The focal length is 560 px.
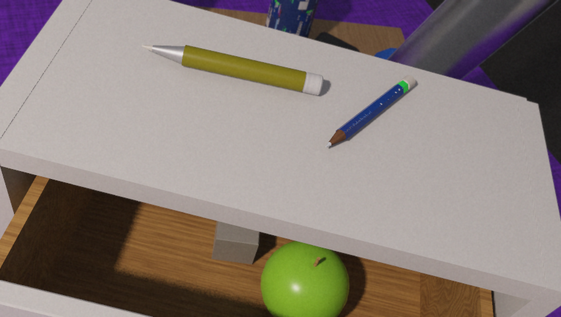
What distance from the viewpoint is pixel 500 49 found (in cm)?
117.1

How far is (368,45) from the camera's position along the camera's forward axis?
0.938 meters

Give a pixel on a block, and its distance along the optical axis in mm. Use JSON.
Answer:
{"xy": [235, 243], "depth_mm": 432}

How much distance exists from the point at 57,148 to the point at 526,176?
300mm

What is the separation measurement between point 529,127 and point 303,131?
174 millimetres

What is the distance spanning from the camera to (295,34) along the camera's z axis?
2.731 feet

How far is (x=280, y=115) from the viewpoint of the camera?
369 mm

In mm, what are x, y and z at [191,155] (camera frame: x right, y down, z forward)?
(-53, -2, 334)

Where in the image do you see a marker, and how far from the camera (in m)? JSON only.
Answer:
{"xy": [241, 67], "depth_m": 0.372}

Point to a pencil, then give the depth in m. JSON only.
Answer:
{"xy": [372, 110], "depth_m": 0.377}

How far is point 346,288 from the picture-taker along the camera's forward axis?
407mm

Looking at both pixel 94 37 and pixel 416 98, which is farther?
pixel 416 98

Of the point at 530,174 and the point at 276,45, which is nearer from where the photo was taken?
the point at 530,174

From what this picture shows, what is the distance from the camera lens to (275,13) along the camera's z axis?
0.818 meters

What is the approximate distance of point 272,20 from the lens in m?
0.831

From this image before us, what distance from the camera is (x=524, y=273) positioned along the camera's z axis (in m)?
0.331

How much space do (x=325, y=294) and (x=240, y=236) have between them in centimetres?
8.2

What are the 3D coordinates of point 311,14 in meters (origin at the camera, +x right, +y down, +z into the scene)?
(0.045, -0.209, 0.815)

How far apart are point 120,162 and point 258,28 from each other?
16.0 cm

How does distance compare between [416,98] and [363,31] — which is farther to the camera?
[363,31]
